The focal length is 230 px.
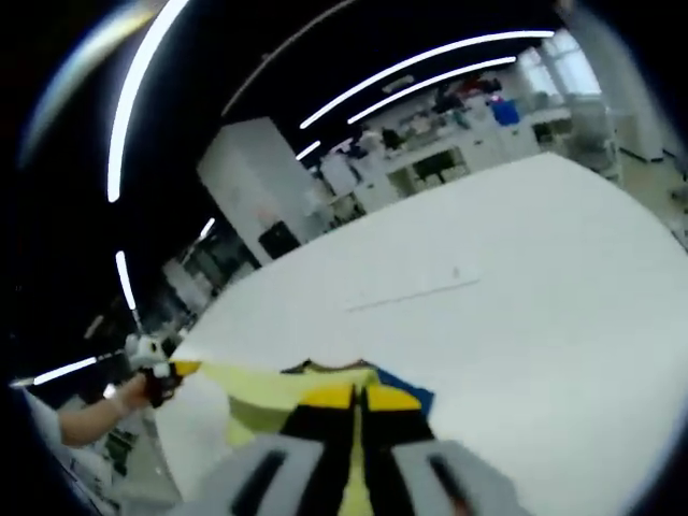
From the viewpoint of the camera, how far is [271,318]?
2.169ft

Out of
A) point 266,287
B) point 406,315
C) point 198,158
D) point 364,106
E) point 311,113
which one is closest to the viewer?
point 406,315

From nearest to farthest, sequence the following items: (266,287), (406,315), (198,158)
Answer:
(406,315) < (266,287) < (198,158)

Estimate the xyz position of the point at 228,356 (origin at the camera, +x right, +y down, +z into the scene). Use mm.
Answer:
(-404, 260, 615)

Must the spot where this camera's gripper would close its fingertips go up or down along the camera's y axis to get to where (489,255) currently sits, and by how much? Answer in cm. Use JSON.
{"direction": "up", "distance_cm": 9.2}

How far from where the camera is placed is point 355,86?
3.59 metres

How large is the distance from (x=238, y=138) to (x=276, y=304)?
287.5 centimetres

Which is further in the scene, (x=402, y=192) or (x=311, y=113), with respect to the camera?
(x=311, y=113)

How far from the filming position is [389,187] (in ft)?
7.06

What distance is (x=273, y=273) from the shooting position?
44.01 inches

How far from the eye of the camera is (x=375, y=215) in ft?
3.05

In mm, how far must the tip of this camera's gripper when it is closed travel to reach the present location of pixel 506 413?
158

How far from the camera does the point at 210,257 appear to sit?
4860 millimetres

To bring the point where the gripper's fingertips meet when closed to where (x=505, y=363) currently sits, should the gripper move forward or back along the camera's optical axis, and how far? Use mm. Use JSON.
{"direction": "forward", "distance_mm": 68}

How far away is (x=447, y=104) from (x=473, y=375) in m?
5.82

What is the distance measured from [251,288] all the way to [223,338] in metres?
0.42

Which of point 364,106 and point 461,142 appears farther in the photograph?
point 364,106

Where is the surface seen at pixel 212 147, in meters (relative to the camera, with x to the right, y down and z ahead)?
(-2.029, -1.837, 2.379)

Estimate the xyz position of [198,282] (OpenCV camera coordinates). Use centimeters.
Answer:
(-411.7, 16.9, 495.8)

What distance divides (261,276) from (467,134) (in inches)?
79.67

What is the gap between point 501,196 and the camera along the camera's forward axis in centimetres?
48.5

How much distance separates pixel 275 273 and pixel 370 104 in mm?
5490

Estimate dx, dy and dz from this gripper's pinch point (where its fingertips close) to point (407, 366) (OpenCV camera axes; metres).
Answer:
(0.061, 0.066, 0.153)

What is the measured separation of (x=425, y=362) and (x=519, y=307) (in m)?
0.15

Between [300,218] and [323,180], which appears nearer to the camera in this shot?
[323,180]

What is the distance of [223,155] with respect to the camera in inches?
95.07

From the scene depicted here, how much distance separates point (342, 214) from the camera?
3.12 meters
